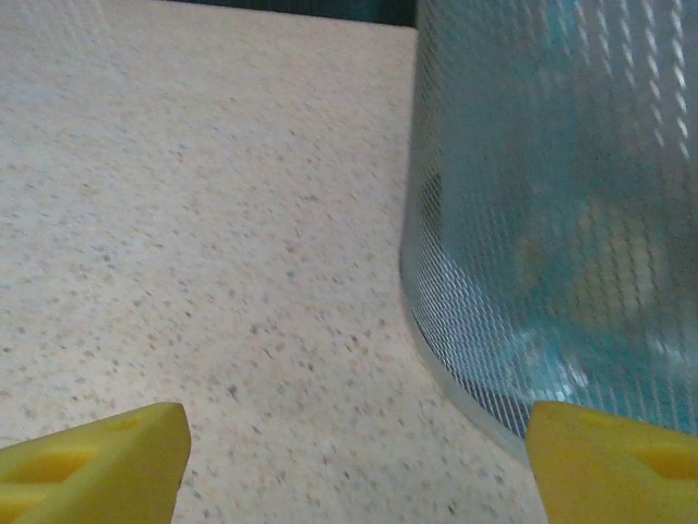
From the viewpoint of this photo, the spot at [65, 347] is 8 inches away.
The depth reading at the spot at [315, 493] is 6 inches.
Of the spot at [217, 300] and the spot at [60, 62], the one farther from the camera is the spot at [60, 62].
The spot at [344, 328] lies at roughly 8 inches from the camera.
